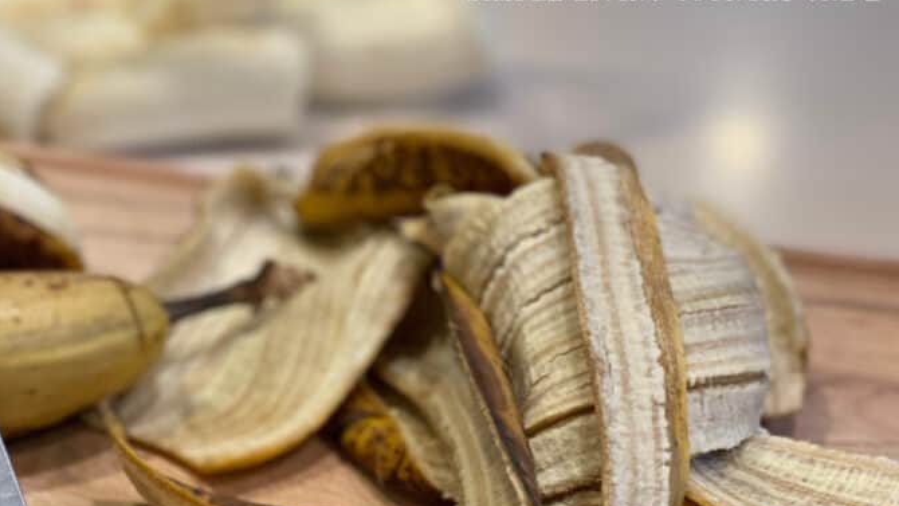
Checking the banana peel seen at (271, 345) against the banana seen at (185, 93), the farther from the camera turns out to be the banana.
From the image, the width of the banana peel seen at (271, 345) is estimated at 6.3 centimeters.
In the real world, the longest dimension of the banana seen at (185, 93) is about 10.9 centimeters.
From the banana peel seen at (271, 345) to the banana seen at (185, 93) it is 30.2 centimeters.
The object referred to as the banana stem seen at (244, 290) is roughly 4.5 centimeters long.
